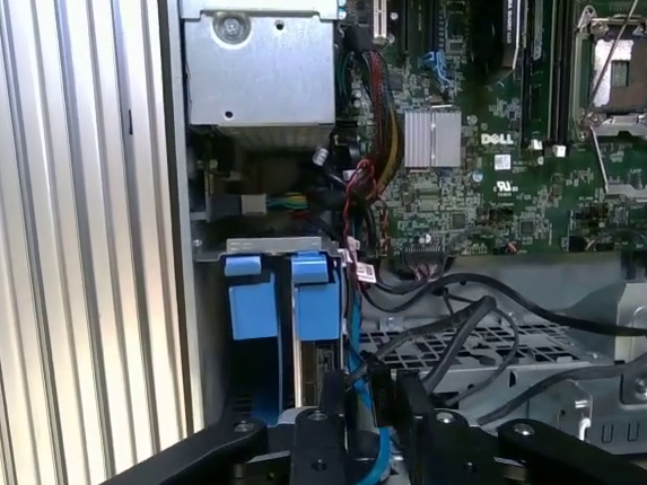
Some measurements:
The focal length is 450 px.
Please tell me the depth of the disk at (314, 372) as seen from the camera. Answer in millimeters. The disk at (314, 372) sits 214 millimetres from the camera.
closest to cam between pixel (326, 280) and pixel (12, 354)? Of pixel (326, 280) and pixel (12, 354), the shallower in depth is pixel (326, 280).
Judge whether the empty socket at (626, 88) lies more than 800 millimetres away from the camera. No
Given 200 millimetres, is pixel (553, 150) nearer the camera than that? No
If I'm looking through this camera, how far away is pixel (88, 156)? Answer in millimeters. In camera coordinates, pixel (88, 156) has a depth of 347 millimetres.
